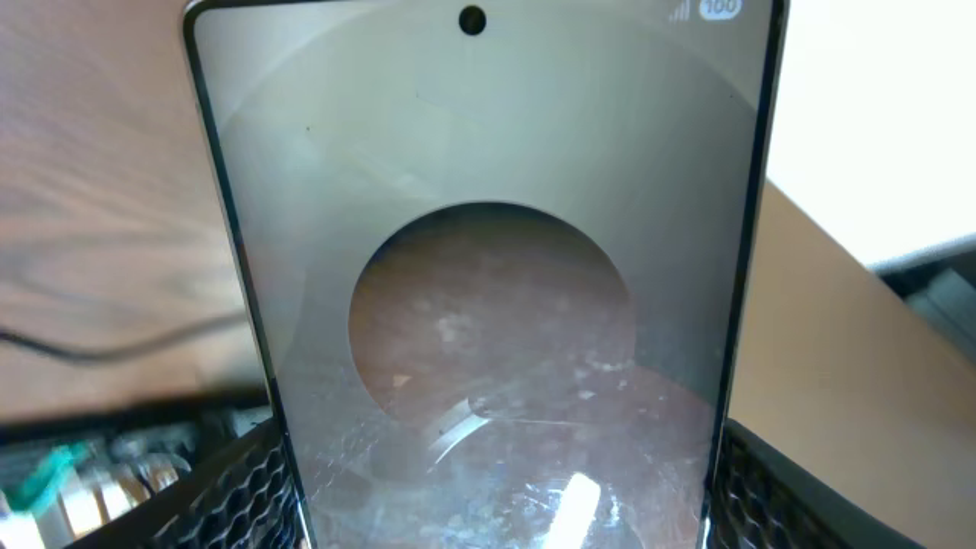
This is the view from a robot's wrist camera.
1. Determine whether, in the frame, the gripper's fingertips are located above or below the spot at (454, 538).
above
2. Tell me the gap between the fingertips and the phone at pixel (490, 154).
5.6 centimeters
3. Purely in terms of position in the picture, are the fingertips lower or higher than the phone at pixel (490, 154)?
lower
